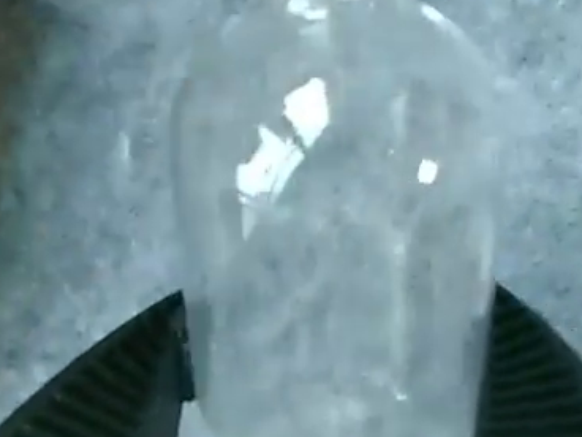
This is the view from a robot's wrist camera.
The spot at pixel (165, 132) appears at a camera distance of 14.7 cm.
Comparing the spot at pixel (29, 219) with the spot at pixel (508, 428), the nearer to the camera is the spot at pixel (508, 428).
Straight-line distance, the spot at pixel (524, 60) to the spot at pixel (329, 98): 4.0 cm.
